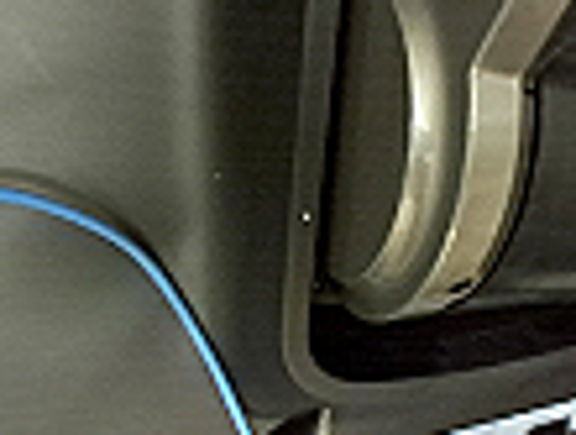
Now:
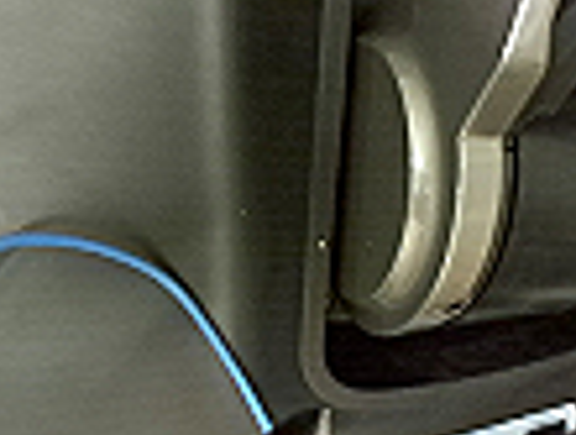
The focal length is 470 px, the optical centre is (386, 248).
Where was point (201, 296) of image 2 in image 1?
[175, 273]
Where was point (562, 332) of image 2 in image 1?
[572, 323]
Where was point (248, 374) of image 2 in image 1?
[227, 368]
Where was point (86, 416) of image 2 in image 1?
[39, 405]
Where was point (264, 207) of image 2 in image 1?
[244, 173]
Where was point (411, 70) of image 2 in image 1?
[411, 5]
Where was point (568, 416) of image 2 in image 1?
[573, 412]
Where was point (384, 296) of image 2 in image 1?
[377, 274]
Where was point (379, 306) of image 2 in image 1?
[371, 286]
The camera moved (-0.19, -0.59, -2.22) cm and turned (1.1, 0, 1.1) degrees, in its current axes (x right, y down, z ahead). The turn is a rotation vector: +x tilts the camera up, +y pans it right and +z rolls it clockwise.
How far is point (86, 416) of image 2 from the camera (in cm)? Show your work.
Match in image 1: (39, 405)
Lens distortion: small
Without the rotation = (39, 405) rotated by (-1.1, 0, -1.1) degrees = (40, 422)
Disparity in x = 40 - 86 = -46 px
Pixels from centre = 40 - 386 = -346 px
Depth = (focal length × move right - pixels from centre × move ahead) / disparity = (470 × (-0.19) - (-346) × (-2.22)) / (-46) = (-89.3 - 768.12) / (-46) = -857.42 / (-46) = 18.6 cm
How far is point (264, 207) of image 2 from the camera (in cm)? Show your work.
Match in image 1: (244, 173)
Lens distortion: small
Without the rotation = (244, 173) rotated by (-1.1, 0, -1.1) degrees = (243, 185)
Disparity in y = 185 - 207 = -22 px
Pixels from centre = 185 - 248 = -63 px
Depth = (focal length × move down - pixels from centre × move ahead) / disparity = (470 × (-0.59) - (-63) × (-2.22)) / (-22) = (-277.3 - 139.86) / (-22) = -417.16 / (-22) = 19.0 cm
